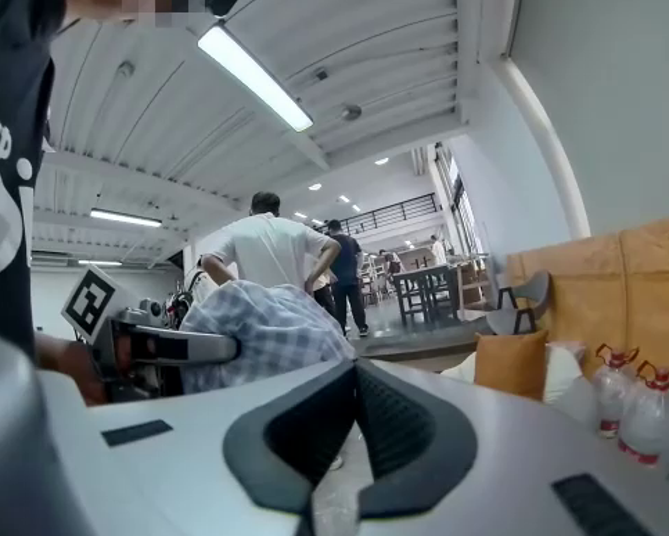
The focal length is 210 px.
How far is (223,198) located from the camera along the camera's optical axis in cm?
316.7

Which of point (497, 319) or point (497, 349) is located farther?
point (497, 319)

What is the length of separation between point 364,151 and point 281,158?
42.11 inches

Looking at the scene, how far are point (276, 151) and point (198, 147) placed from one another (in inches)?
35.58

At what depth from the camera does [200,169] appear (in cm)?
235.5

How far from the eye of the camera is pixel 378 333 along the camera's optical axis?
2669 mm

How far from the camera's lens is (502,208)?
5.855ft

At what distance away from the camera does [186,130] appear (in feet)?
5.550

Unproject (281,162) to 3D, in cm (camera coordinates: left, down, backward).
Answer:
(71.8, -139.9, -262.9)

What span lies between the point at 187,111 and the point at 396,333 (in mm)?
3275

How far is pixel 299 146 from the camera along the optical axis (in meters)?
2.165

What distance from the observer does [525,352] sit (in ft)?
2.175

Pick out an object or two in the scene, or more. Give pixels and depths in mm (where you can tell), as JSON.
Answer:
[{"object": "cushion", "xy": [513, 363], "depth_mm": 678}, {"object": "cloth", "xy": [263, 324]}]

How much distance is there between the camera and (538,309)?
1.085 m

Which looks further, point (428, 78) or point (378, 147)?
point (378, 147)

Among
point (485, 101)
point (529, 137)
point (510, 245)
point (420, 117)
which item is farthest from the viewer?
point (420, 117)

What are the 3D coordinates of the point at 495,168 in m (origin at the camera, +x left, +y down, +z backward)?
(-1.606, -1.020, -1.668)

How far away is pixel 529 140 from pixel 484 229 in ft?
5.604
